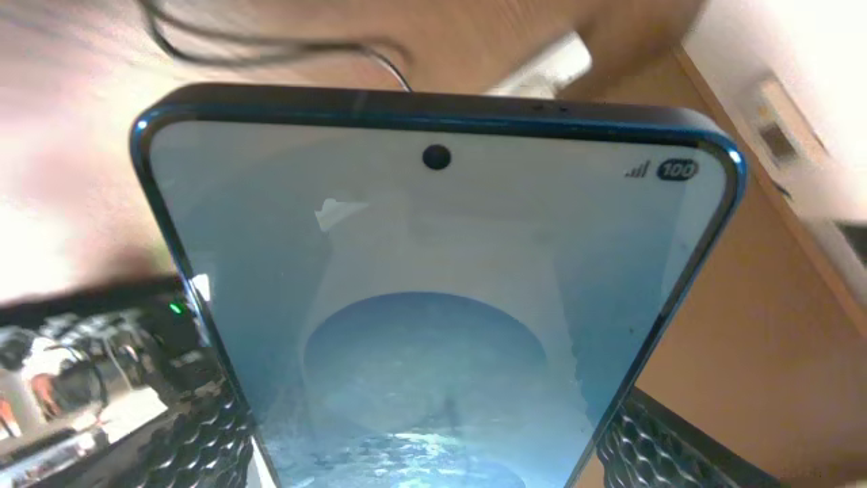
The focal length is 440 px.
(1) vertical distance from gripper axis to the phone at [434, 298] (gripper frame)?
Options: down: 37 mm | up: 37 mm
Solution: up: 37 mm
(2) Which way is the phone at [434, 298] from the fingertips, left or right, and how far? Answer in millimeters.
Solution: Right: 1 mm
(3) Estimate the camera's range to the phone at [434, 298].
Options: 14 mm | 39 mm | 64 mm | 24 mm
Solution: 64 mm
